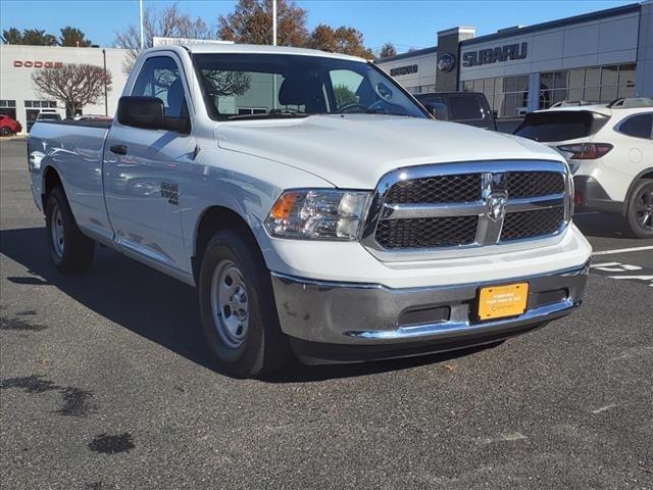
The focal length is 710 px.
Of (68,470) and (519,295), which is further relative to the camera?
(519,295)

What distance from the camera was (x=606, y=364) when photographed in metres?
4.40

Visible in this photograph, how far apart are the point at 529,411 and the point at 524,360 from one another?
31.2 inches

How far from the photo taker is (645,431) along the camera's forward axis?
347 cm

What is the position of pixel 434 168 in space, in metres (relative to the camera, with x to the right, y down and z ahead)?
(0.54, -0.38, 3.57)

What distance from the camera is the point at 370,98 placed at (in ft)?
17.7

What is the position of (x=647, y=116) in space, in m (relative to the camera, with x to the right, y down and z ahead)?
(4.24, -1.69, 9.35)

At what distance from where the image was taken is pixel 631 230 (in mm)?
9320

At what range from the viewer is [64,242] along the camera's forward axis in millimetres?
6879

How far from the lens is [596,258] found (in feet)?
26.0

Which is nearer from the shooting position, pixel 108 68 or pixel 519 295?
pixel 519 295

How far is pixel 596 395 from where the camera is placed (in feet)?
12.8

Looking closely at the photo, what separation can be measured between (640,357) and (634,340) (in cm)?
39

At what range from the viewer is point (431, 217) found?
3600mm

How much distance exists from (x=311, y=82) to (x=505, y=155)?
6.62ft

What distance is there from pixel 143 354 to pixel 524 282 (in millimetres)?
2503

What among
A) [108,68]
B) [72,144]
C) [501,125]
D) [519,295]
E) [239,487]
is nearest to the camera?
[239,487]

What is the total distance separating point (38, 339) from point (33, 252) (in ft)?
11.6

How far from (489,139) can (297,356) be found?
1651 mm

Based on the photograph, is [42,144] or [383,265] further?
[42,144]

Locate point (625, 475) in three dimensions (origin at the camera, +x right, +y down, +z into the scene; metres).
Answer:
(1.29, 0.99, 3.04)

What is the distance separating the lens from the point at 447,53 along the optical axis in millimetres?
38188

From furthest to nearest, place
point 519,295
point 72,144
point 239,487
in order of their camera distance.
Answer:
point 72,144, point 519,295, point 239,487
